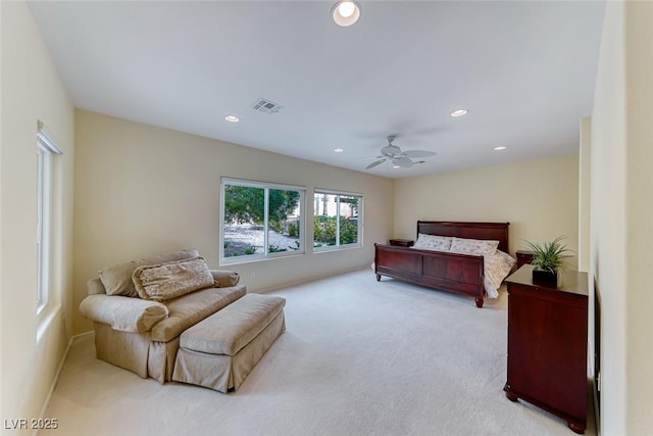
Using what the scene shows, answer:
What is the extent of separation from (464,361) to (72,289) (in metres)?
4.06

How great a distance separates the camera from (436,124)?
305 cm

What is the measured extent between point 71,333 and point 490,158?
6659mm

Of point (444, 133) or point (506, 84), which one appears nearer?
point (506, 84)

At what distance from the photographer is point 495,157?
4.75m

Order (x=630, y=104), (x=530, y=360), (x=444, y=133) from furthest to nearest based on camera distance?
(x=444, y=133)
(x=530, y=360)
(x=630, y=104)

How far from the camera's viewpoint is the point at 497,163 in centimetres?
532

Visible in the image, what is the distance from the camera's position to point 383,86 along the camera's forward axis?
2.19 metres

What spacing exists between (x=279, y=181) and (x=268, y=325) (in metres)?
2.71

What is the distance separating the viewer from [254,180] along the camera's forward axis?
13.9 feet

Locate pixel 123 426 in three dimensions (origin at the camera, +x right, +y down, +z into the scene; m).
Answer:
(-1.30, 1.34, 1.62)

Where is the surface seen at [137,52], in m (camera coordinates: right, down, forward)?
(-1.33, -1.16, 1.77)

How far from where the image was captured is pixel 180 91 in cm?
231

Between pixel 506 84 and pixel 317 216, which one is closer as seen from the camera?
pixel 506 84

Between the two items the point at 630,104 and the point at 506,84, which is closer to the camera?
the point at 630,104

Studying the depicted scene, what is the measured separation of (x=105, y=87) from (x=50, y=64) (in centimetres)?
40

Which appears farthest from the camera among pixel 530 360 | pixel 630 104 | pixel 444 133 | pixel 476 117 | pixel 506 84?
pixel 444 133

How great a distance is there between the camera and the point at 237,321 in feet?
7.11

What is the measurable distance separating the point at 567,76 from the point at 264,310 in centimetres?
327

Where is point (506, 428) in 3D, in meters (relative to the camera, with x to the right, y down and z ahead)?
(1.17, 1.36, 1.63)

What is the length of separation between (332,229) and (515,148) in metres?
3.71

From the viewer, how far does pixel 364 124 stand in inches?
122

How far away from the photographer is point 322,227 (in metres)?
5.63
